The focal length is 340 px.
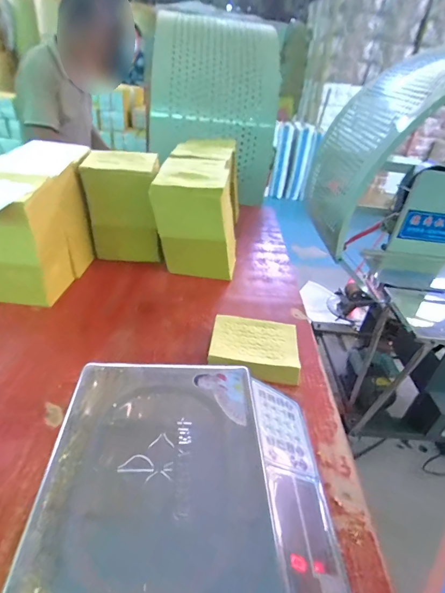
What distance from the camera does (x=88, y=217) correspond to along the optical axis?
2.698 ft

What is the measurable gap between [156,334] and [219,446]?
1.060 feet

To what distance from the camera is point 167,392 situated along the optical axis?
1.440 feet

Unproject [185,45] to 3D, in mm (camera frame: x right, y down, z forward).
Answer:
(-123, -842, 1139)

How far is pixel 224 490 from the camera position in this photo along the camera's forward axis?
0.350 metres

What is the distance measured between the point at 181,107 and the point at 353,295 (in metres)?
1.014

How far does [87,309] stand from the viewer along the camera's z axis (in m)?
0.705

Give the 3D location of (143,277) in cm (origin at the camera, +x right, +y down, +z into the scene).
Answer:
(-19.0, -4.5, 81.9)

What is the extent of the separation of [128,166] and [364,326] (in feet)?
4.785

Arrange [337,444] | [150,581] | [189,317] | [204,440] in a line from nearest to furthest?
1. [150,581]
2. [204,440]
3. [337,444]
4. [189,317]

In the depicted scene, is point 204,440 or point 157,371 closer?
point 204,440

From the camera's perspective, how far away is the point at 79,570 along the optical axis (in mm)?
283

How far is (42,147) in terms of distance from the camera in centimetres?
85.2

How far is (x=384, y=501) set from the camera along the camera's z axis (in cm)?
143.4

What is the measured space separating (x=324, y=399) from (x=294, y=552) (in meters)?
0.277

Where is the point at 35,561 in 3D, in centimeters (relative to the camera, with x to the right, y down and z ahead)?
(-15.7, 22.2, 28.5)

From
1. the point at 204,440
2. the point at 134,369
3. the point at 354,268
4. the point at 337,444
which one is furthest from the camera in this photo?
the point at 354,268

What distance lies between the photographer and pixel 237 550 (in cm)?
31.1

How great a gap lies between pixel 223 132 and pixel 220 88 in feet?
0.469

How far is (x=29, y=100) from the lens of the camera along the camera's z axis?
1297 millimetres

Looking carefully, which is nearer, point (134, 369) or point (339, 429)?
point (134, 369)

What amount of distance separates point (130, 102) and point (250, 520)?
7.668ft

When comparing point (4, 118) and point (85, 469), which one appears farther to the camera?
point (4, 118)
